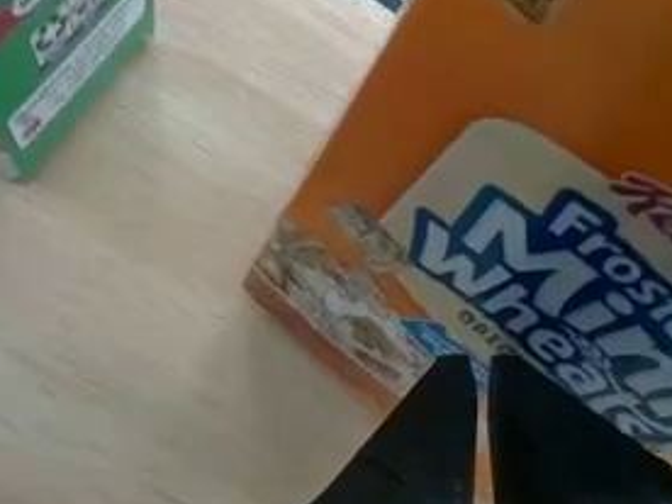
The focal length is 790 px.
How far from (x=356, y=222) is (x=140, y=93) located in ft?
0.266

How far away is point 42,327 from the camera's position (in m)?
0.157

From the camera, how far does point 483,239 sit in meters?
0.089

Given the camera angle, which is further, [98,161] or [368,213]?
[98,161]

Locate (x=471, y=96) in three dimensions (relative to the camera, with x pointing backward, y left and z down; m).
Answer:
(-0.073, -0.013, -0.014)

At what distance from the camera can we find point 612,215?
0.073m

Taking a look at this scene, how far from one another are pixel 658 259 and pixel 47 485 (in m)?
0.121

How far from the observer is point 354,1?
0.185 m

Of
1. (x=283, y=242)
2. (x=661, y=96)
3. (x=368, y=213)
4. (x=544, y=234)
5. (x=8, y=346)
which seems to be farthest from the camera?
(x=8, y=346)

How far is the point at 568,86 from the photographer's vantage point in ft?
0.213

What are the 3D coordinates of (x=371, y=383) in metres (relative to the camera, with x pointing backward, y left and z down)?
(-0.157, -0.007, 0.026)

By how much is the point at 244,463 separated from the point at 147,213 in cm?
5.4

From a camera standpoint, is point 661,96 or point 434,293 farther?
point 434,293

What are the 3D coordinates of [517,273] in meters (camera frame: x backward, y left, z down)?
(-0.090, -0.021, 0.002)

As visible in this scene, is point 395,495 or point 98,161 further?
point 98,161

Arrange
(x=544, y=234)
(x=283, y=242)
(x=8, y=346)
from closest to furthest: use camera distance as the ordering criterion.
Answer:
(x=544, y=234) < (x=283, y=242) < (x=8, y=346)

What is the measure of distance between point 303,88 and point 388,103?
0.322 ft

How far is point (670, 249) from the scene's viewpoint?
71 mm

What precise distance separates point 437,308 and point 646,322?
0.034 metres

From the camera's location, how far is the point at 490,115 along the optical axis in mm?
74

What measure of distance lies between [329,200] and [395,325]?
0.090 feet

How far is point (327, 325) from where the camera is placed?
147mm

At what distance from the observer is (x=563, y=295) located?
8.7cm
